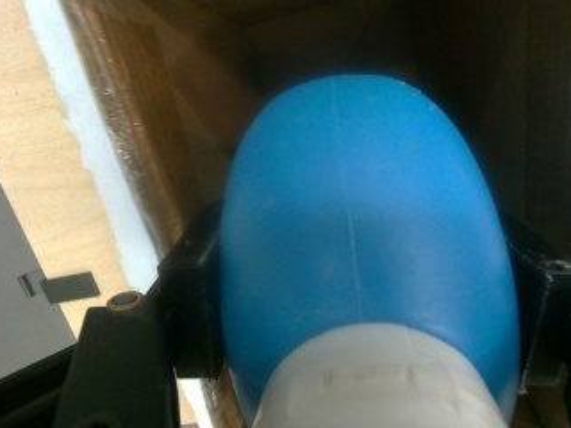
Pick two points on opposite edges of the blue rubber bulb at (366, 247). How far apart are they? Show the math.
Real size ≈ 5.6 cm
Opposite edges: (220, 250), (504, 246)
Size in the image = √((504 − 220)² + (250 − 246)²) = 284 px
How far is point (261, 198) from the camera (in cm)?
7.6
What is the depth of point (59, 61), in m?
0.24
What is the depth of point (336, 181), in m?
0.07
